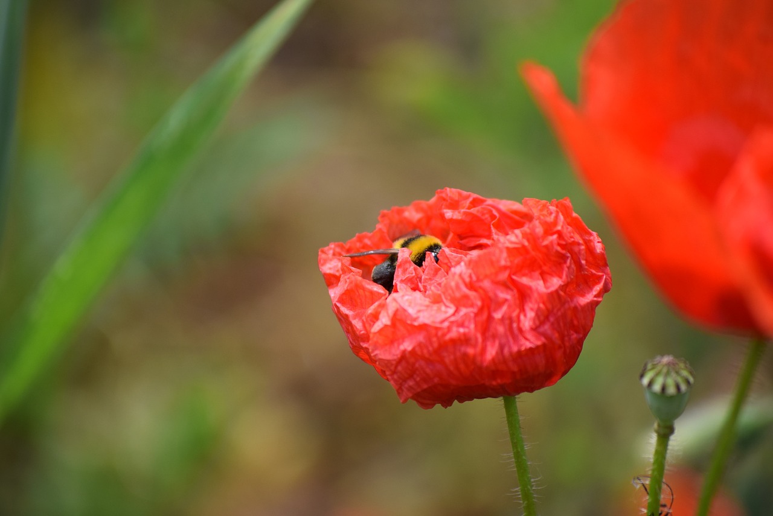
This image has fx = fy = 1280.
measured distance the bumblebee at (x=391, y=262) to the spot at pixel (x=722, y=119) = 8.2 cm
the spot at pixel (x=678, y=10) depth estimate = 26.0 cm
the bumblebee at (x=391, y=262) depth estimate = 23.9 cm
